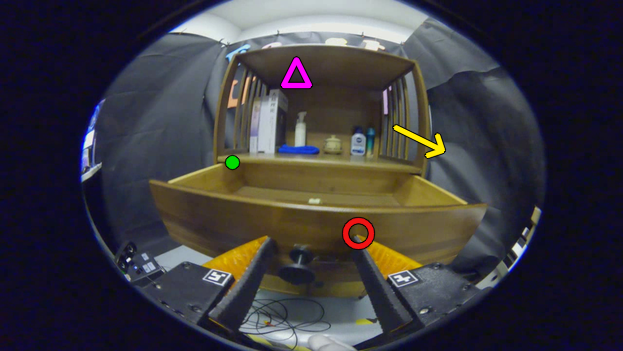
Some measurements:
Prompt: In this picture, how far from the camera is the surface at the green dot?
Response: The surface at the green dot sits about 14.7 inches away.

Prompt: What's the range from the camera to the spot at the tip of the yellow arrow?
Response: That's 29.8 inches.

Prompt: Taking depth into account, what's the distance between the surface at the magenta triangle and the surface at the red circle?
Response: About 26.0 inches apart.

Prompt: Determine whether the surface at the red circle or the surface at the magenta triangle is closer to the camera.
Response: The surface at the red circle, I think.

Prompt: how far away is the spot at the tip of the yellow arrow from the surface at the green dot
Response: About 43.7 inches.

